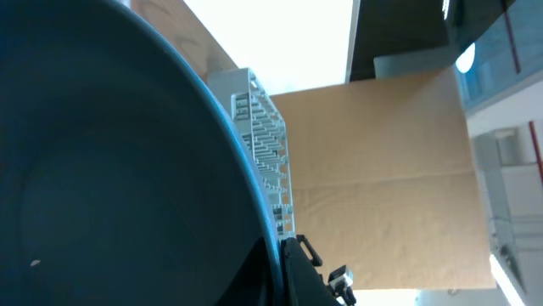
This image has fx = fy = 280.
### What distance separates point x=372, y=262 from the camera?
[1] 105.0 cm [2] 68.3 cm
1

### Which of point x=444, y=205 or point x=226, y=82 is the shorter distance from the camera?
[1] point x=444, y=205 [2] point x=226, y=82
2

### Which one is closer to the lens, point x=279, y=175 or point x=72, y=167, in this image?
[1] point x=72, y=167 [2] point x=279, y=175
1

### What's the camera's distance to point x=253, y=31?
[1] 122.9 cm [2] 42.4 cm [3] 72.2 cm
3

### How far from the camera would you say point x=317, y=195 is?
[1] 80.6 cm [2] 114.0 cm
2

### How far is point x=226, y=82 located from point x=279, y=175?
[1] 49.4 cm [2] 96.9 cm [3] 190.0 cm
1

